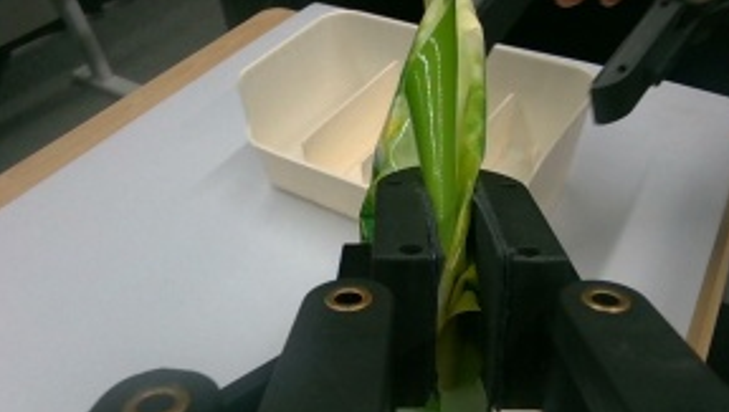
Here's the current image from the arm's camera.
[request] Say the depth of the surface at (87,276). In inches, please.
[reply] 16.1 inches
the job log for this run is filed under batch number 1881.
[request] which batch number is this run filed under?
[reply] it's filed under batch number 1881.
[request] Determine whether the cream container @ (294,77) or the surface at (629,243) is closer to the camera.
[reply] the surface at (629,243)
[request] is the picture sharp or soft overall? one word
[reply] soft
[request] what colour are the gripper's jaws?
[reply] black
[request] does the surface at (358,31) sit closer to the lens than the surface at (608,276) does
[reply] no
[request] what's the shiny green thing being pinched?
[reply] a plastic packet or wrapper
